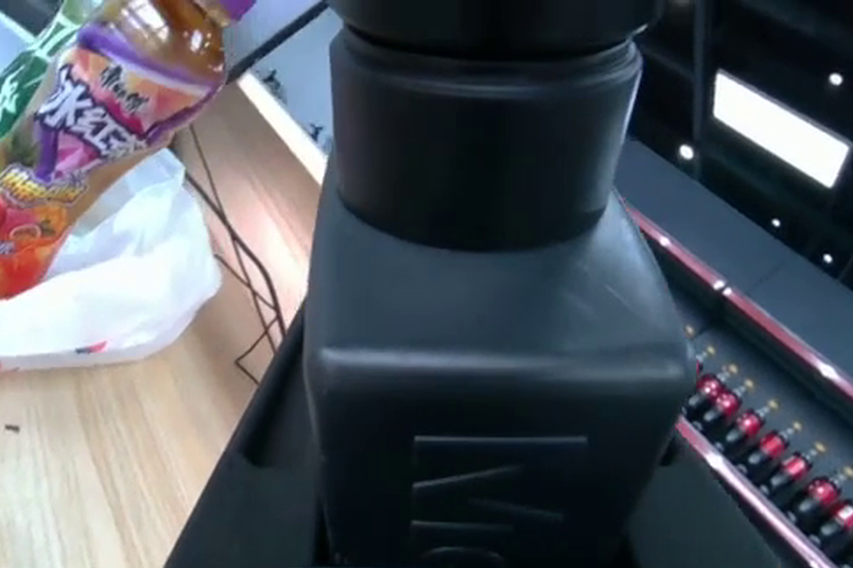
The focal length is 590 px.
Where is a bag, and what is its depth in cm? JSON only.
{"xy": [124, 291], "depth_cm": 28.6}
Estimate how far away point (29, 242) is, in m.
0.30
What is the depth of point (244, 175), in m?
0.69
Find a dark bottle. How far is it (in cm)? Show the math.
Location: (820, 494)
Edges: (793, 523), (848, 468)
Apparent span = √((848 − 793)² + (523 − 468)²) = 78 px
True span ≈ 23.7 cm
Depth = focal length × true span ÷ apparent span = 590 × 23.7 ÷ 78 = 179.3 cm
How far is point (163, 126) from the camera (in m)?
0.29
